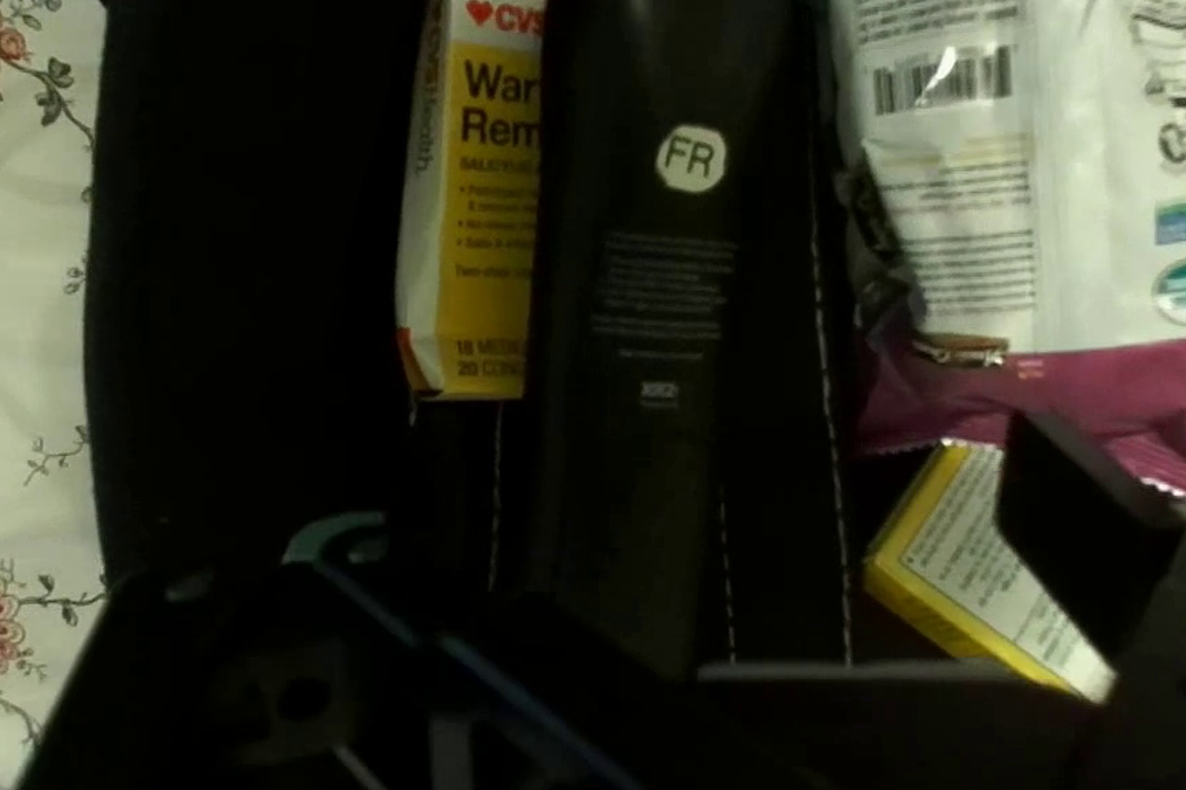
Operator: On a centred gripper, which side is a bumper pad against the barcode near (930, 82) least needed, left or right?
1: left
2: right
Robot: 1
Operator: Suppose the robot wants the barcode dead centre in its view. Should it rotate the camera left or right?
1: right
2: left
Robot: 1
